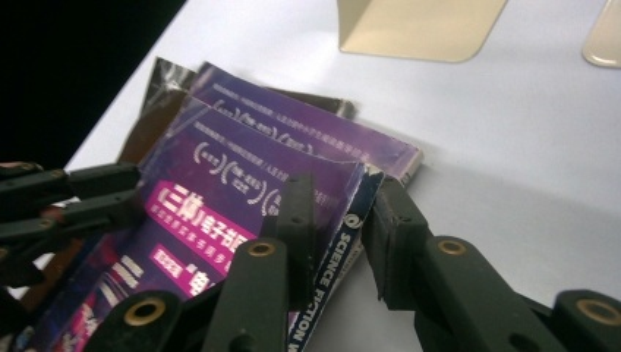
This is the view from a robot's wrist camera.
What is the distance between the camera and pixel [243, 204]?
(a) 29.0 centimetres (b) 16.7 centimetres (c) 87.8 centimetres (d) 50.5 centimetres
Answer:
b
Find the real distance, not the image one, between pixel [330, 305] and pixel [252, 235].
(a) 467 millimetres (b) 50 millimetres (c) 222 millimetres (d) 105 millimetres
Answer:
b
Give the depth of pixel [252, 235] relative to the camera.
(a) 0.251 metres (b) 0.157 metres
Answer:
b
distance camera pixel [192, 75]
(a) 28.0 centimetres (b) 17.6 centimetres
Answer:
a
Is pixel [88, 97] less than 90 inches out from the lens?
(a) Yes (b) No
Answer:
a
